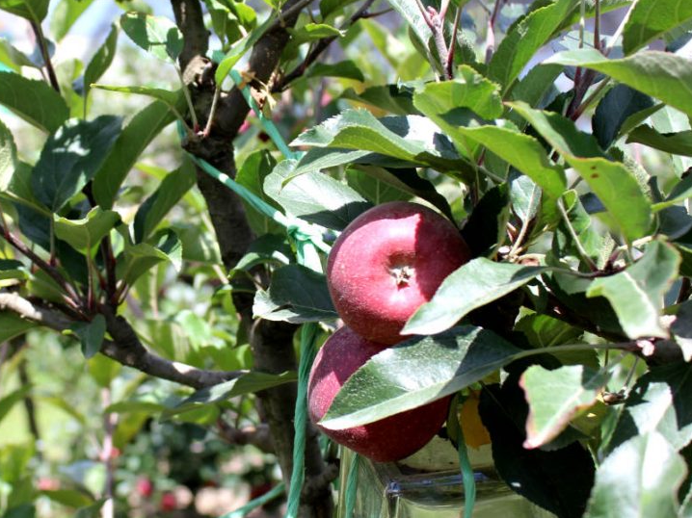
what length is the green leaf located at column 418, row 374
In millimeters, please. No need to be exact.
About 90 mm
What distance is the green leaf located at column 418, row 374 from the camera at? In millimeters, please. No need to be exact.
About 680 mm
